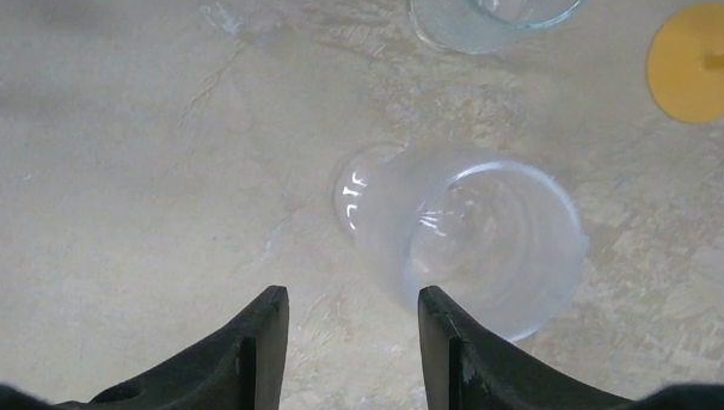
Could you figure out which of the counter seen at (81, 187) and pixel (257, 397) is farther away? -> counter seen at (81, 187)
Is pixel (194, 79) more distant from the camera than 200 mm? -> yes
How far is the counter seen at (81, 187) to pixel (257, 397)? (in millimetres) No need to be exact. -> 266
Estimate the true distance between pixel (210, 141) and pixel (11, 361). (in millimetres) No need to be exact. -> 194
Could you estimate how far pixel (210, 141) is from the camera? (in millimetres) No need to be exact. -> 319
